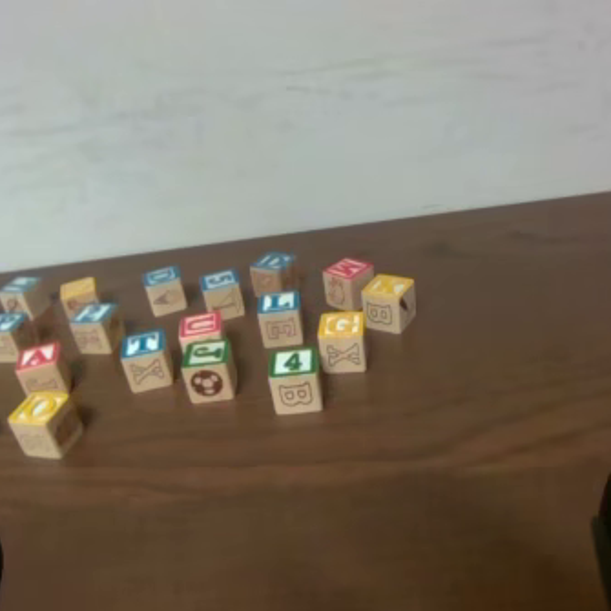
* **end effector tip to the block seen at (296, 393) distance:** 28 centimeters
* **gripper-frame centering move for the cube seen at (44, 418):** left: 15 centimeters and down: 13 centimeters
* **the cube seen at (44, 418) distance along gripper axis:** 23 centimeters
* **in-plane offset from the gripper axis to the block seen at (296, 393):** right: 1 centimeter and down: 12 centimeters
